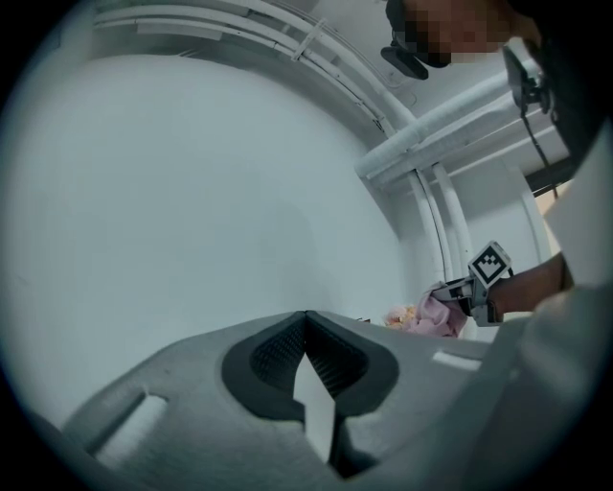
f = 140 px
point (241,241) observed depth:
17 inches
nearer the camera, point (222,192) or point (350,149):
point (222,192)
estimated depth of point (227,152):
18 inches
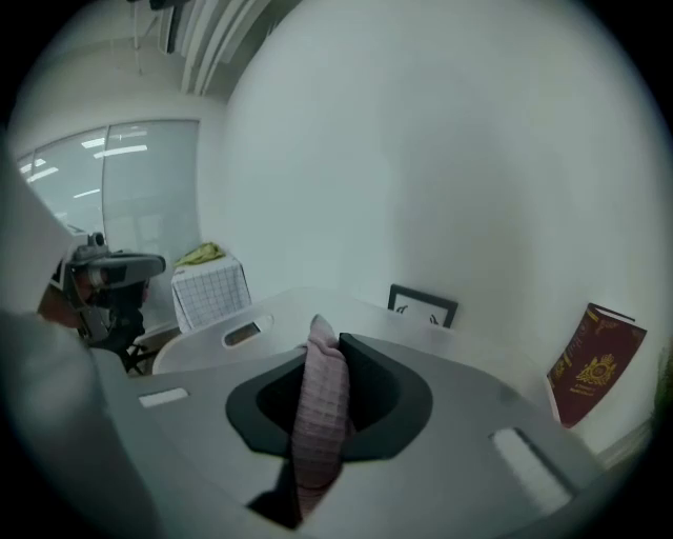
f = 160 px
the yellow-green cloth at (205,254) observed depth:
52 inches
nearer the camera, point (215,190) or point (319,141):
point (319,141)
estimated depth of point (451,311):
11 inches
